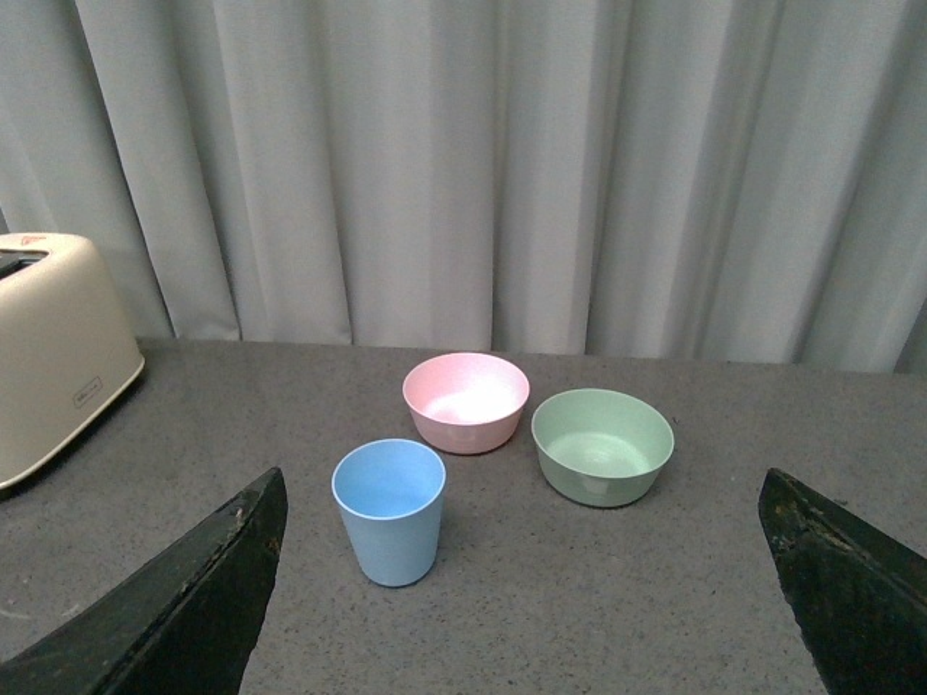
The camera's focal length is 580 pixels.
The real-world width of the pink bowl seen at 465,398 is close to 116 millimeters.
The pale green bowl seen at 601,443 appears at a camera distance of 543 millimeters.
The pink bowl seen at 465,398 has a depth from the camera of 609 millimeters.
